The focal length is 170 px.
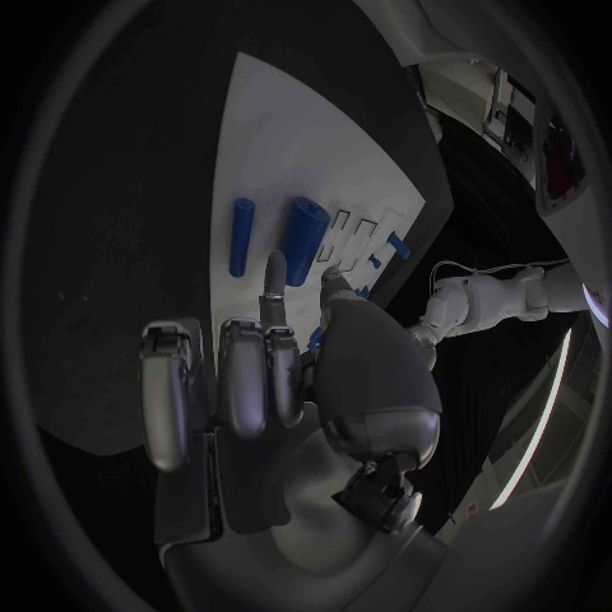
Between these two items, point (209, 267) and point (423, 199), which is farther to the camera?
point (423, 199)

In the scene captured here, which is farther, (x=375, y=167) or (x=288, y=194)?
(x=375, y=167)

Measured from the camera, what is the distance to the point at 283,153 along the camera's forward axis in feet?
0.34

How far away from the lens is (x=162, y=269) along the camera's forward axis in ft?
0.35

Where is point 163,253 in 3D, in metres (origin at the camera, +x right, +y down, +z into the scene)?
(-0.101, -0.031, 0.101)

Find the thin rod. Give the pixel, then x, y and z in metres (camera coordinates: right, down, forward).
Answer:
(240, 235), at (-0.042, -0.039, 0.112)

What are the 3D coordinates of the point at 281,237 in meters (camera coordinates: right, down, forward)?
(-0.018, -0.049, 0.151)

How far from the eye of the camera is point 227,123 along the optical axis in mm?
71

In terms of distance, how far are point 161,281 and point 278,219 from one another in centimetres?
10.7

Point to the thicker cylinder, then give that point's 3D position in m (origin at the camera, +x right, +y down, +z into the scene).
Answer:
[302,241], at (0.002, -0.040, 0.131)

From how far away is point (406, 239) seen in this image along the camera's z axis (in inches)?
13.27

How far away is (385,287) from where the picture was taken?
0.48 meters

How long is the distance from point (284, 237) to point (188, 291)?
95 millimetres

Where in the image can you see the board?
(319, 142)

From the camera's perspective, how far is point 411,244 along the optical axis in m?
0.38

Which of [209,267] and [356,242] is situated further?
[356,242]

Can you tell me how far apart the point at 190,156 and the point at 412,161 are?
0.27 metres

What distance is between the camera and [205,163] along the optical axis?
8.3cm

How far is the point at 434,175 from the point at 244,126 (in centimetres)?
35.1

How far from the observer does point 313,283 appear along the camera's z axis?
226 millimetres
